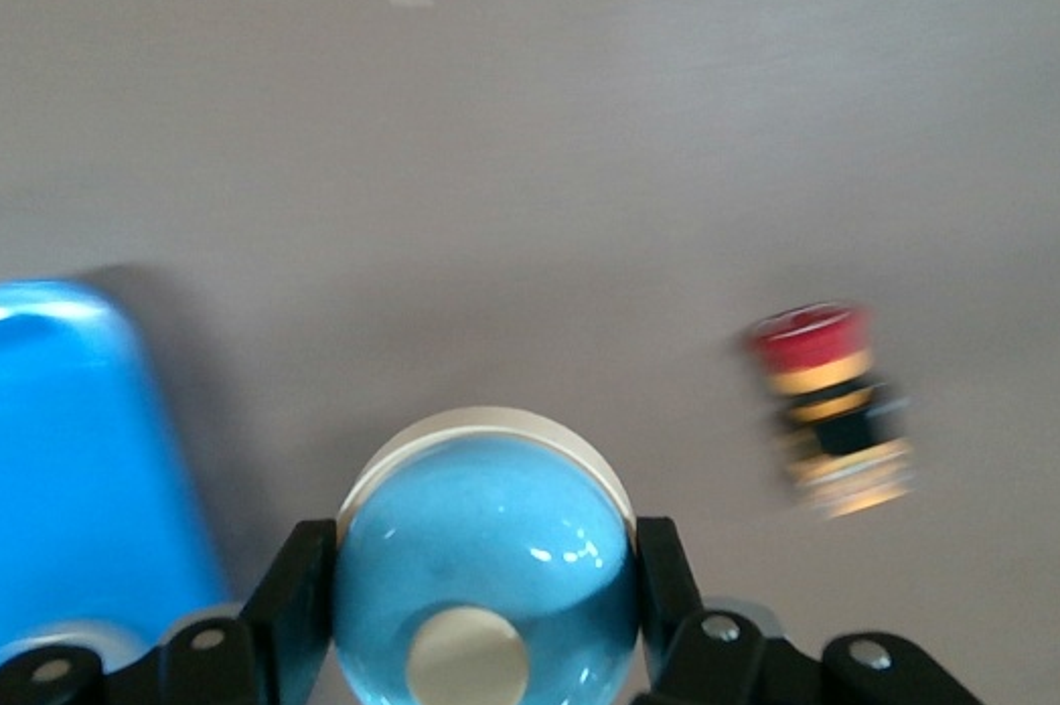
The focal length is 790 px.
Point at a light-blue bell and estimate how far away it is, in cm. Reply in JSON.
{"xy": [485, 578], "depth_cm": 12.7}
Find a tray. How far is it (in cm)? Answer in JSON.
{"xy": [25, 468], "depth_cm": 34.6}
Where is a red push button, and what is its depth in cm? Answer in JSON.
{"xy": [825, 408], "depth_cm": 30.5}
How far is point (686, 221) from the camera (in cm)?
32.6
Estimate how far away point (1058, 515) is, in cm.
33.0
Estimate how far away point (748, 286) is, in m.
0.327
